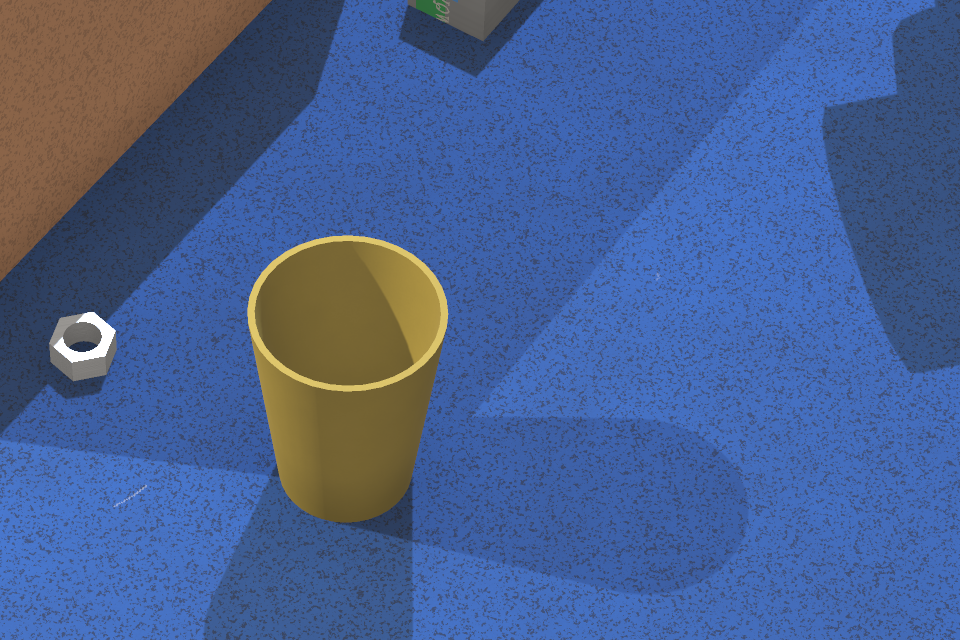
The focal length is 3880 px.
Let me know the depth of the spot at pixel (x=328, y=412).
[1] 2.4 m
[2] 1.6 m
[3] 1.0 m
[2] 1.6 m
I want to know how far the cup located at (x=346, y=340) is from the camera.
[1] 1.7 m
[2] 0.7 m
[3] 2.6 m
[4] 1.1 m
[1] 1.7 m
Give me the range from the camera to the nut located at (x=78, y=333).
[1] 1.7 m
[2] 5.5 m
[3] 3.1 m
[1] 1.7 m
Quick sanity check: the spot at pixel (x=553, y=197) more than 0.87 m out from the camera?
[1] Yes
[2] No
[1] Yes
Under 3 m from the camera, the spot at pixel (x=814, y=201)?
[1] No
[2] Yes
[2] Yes
